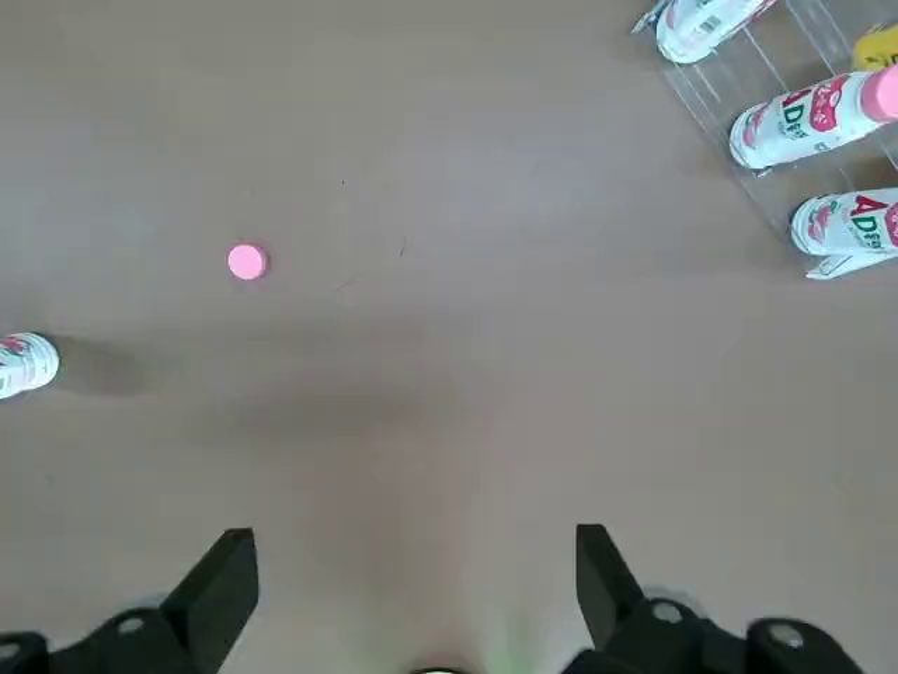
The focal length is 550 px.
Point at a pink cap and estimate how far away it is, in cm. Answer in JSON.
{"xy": [246, 260], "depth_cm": 60.9}
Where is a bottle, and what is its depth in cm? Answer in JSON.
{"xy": [27, 362], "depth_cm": 58.8}
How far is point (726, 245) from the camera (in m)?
0.615
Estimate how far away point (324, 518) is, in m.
0.676
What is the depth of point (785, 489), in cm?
66.7
